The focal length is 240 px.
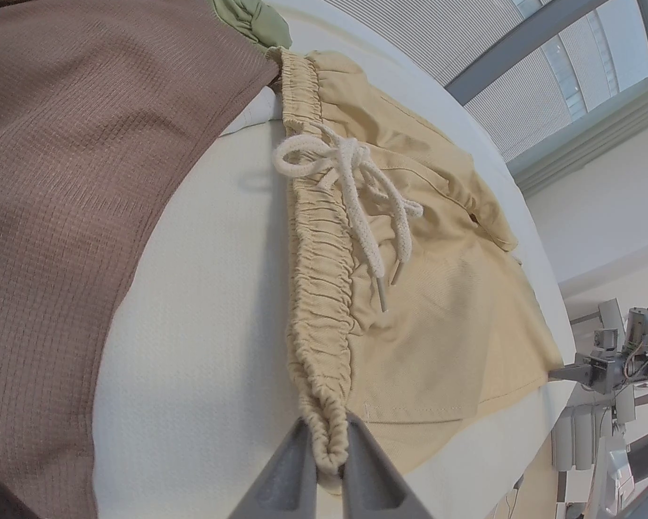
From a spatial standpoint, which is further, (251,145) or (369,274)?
(251,145)

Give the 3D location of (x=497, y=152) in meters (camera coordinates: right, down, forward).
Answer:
(0.915, -0.594, 1.097)

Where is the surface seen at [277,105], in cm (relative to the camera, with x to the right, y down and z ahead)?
(-3.7, -12.6, 18.2)

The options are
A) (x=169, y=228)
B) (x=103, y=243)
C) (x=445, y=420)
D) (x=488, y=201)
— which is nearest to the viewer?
(x=103, y=243)

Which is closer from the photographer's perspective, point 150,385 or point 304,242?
point 150,385

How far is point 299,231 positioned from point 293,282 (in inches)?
1.03

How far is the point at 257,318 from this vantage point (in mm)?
112

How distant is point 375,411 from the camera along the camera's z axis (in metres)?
0.11

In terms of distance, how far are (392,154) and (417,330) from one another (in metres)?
0.13

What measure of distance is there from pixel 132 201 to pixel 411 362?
171mm

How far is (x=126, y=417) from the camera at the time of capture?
65 millimetres

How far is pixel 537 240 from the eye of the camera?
0.79 m

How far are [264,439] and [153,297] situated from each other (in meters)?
0.08

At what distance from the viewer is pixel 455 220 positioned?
0.23m

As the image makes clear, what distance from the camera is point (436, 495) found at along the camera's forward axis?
0.379 ft

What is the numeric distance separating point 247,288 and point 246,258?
16 mm

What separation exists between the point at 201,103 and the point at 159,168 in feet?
0.16

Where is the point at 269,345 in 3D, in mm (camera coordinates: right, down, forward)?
(-26, 40, 109)

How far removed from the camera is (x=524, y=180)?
4.893 ft

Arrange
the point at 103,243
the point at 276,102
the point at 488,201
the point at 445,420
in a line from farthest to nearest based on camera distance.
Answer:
the point at 488,201
the point at 276,102
the point at 445,420
the point at 103,243

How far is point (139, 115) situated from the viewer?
9.2 cm

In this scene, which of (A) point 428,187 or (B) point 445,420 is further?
(A) point 428,187

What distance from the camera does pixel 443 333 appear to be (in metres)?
0.16
